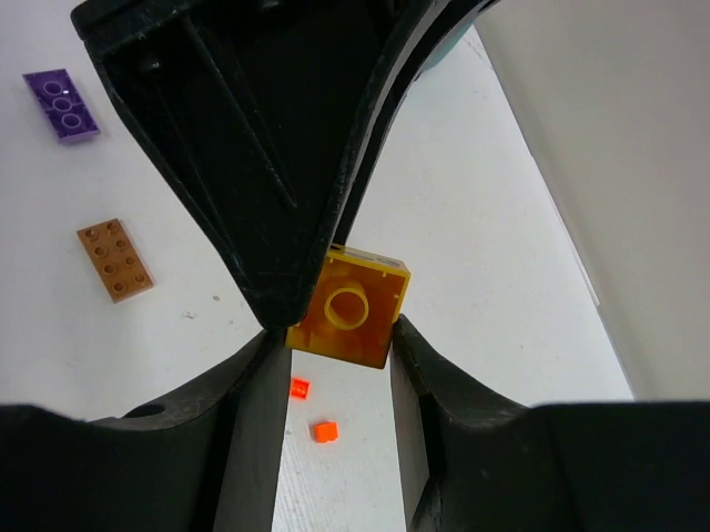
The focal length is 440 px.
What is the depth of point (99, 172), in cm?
37.0
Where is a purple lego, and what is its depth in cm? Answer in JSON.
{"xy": [60, 100], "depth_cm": 35.6}
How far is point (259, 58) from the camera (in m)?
0.099
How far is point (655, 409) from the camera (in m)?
0.034
